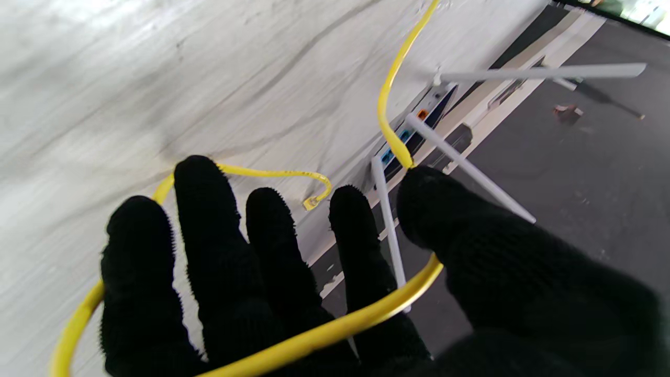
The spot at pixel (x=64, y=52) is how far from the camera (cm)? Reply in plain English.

Close to 9.0 cm.

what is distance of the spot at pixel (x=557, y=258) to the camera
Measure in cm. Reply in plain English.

The camera is 5.5 cm from the spot at pixel (x=557, y=258).

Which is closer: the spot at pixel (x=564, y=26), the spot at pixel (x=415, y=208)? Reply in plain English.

The spot at pixel (x=415, y=208) is closest.

